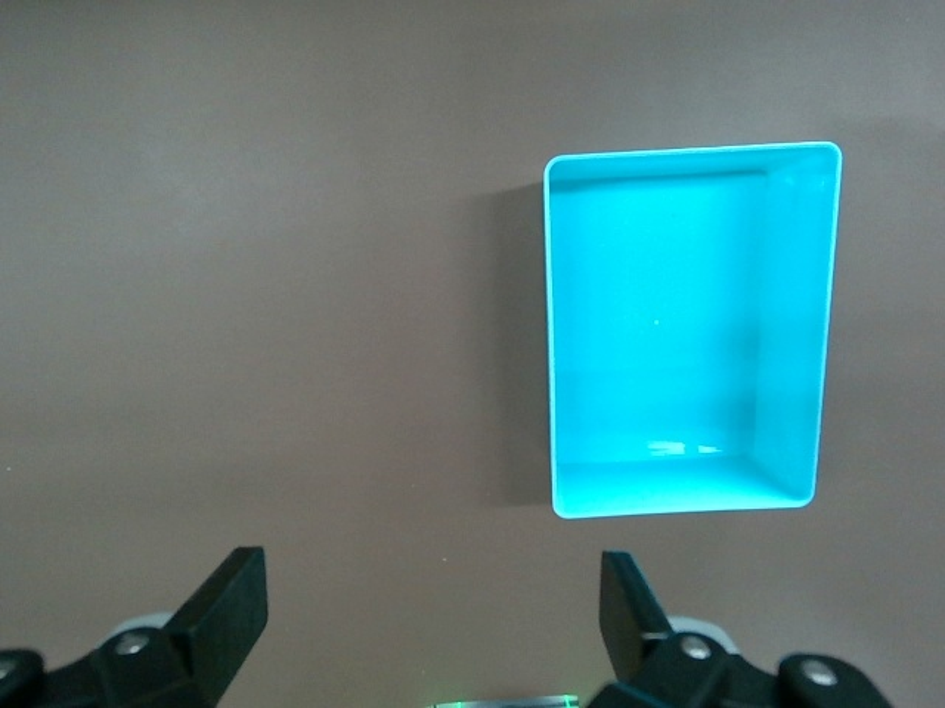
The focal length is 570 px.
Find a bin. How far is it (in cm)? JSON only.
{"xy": [803, 326], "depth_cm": 52.3}
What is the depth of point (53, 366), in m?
0.608
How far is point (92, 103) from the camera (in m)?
0.555
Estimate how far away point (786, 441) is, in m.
0.560
